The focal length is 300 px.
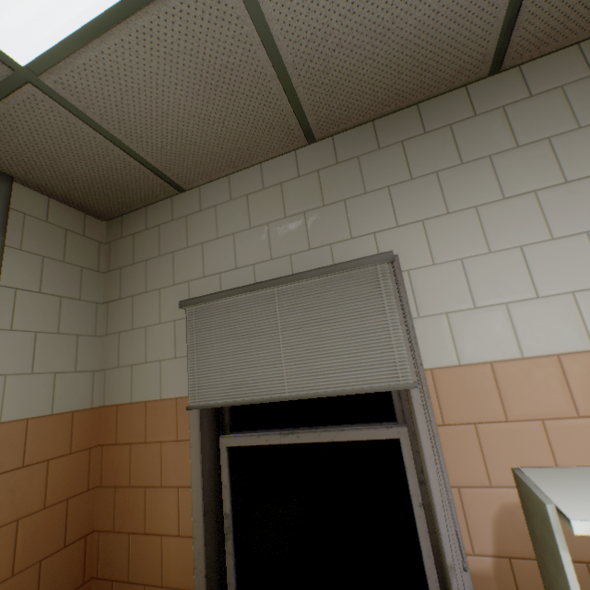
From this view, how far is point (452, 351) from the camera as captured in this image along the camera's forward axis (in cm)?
139

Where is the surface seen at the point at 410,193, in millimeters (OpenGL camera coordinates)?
(629, 554, -1604)

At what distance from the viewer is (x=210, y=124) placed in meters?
1.63

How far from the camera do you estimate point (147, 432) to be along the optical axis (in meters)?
1.90

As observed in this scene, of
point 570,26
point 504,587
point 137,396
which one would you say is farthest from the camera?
point 137,396

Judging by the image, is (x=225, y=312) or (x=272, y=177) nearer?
(x=225, y=312)

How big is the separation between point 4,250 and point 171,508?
1.79 meters

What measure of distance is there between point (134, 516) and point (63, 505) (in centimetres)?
41

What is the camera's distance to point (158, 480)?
1799mm

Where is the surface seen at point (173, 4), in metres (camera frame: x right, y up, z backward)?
(-0.45, 1.08, -1.10)

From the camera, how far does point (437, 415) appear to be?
136 cm

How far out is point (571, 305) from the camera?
1.27 m

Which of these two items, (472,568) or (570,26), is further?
(570,26)

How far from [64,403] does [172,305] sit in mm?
894

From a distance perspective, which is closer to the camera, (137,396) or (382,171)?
(382,171)

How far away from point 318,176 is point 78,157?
4.67 ft

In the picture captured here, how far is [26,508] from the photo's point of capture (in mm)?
1602

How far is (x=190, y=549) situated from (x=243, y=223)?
1.93m

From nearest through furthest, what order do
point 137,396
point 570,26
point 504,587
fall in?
1. point 504,587
2. point 570,26
3. point 137,396

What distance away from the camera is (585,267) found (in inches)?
50.2

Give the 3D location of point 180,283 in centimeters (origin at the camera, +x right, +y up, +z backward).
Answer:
(-79, 8, -204)

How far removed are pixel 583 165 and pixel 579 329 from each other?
29.8 inches

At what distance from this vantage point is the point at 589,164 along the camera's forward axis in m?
1.34
